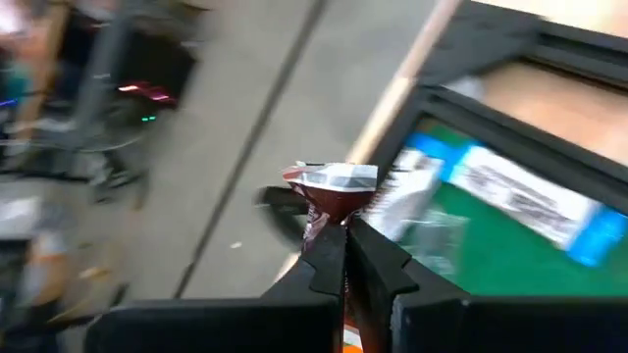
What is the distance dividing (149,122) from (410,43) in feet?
8.209

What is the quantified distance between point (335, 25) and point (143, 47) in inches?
60.66

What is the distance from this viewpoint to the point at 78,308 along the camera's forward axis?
3.166 meters

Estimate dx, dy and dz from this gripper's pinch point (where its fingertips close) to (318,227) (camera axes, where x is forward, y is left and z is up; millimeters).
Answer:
(-1, 11, 2)

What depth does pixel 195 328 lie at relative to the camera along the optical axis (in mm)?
36

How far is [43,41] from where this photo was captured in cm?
208.3

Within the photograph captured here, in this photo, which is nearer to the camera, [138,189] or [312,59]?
[312,59]

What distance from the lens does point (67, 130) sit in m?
2.592

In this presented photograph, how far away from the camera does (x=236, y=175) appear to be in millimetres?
1870

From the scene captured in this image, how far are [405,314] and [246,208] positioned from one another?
177.0cm

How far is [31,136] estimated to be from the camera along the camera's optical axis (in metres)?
2.532

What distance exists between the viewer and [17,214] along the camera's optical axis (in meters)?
3.323

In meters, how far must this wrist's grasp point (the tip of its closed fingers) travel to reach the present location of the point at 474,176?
0.133

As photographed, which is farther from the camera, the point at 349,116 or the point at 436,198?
the point at 349,116

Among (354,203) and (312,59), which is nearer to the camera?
(354,203)

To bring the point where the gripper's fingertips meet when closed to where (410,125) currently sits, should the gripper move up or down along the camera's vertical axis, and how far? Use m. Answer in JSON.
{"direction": "up", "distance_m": 0.058}

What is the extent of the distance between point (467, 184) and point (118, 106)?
3142 millimetres

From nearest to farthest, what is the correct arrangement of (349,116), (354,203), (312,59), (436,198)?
(354,203) → (436,198) → (349,116) → (312,59)

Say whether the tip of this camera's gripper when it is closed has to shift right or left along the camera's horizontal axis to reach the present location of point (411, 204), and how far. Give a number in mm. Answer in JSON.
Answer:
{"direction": "right", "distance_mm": 56}

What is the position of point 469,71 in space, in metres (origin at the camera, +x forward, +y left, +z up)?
(0.209, -0.098, 0.070)

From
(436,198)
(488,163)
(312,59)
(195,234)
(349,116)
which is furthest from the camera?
(195,234)

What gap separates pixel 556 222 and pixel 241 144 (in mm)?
1819

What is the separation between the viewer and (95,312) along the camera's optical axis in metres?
3.026

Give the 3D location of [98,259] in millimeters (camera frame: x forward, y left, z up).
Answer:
(3192, 2232, -825)

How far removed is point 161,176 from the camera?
100.62 inches

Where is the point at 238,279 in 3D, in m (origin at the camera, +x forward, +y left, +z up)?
(1.725, 0.438, -0.554)

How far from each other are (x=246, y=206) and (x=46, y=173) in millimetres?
2635
